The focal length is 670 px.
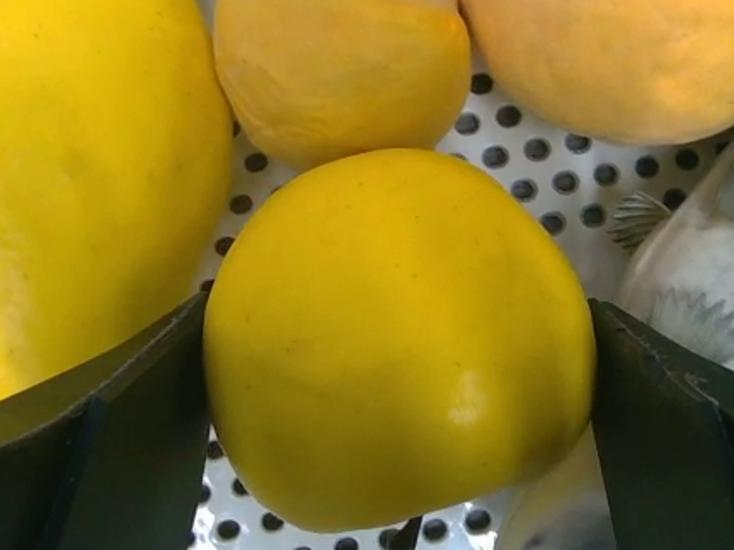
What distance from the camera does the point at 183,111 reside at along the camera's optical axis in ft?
0.476

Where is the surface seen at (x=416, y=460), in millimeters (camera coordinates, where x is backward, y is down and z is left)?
(-107, 29, -8)

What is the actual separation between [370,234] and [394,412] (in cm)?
3.0

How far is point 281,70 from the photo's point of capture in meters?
0.133

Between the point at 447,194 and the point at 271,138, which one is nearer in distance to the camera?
the point at 447,194

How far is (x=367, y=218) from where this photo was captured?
0.115 meters

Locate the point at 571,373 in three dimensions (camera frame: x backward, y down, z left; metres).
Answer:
(-0.117, 0.017, -0.036)

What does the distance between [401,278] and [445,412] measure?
0.023 meters

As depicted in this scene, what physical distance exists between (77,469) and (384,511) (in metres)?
0.047

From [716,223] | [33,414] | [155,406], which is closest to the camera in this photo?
[33,414]

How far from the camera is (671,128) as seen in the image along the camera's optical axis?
13.2 centimetres

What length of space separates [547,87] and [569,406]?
0.213 feet

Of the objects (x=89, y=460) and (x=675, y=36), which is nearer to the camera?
(x=89, y=460)

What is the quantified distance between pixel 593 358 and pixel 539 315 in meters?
0.018

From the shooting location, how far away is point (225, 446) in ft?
0.396

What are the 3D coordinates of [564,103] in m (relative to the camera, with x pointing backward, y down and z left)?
(-0.136, -0.036, -0.042)

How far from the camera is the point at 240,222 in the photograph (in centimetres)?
17.7

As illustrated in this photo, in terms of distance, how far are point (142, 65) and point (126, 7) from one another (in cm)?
1.2

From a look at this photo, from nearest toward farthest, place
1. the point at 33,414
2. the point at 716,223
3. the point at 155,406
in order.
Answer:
1. the point at 33,414
2. the point at 155,406
3. the point at 716,223

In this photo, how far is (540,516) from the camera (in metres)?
0.146

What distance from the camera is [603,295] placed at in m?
0.166

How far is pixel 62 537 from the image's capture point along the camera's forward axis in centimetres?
8.4

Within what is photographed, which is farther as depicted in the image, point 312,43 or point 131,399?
point 312,43
